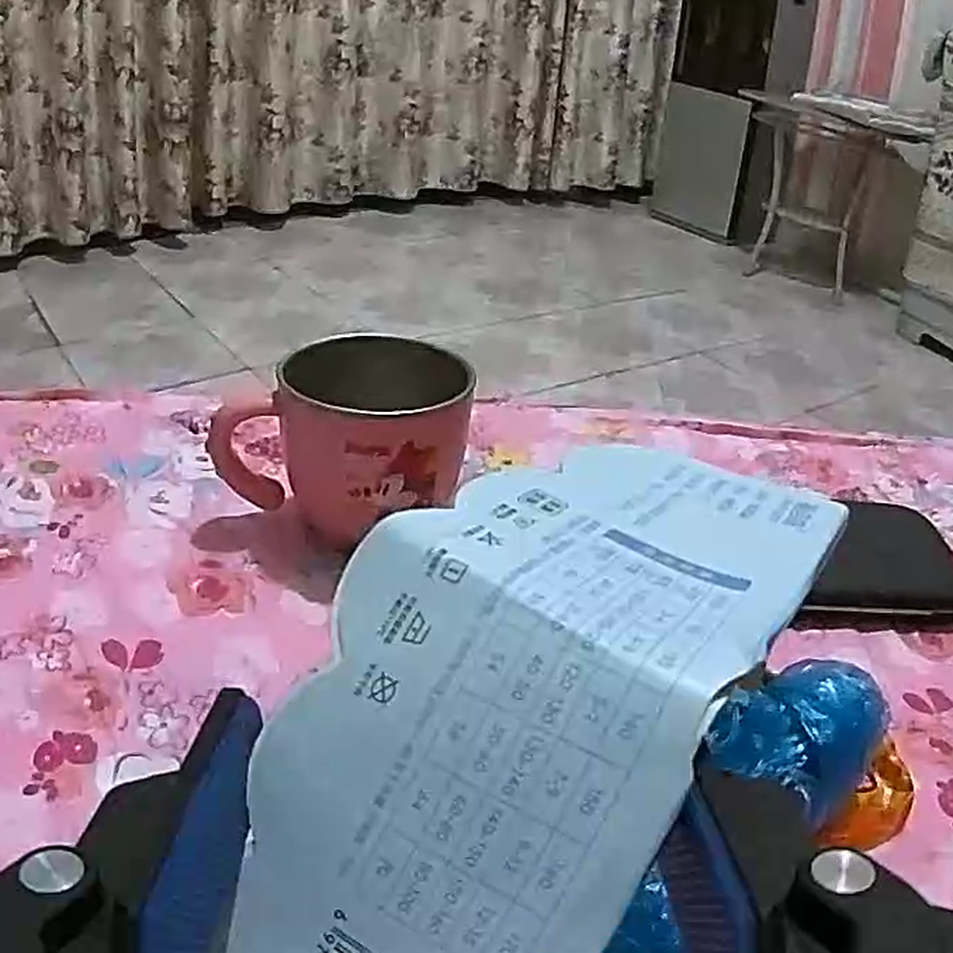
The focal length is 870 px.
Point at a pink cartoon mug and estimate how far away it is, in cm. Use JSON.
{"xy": [360, 457], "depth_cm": 32.2}
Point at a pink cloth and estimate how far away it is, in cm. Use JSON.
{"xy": [79, 502], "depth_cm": 37.0}
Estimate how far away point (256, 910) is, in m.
0.098
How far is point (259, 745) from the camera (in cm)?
10.7
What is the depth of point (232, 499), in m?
0.382
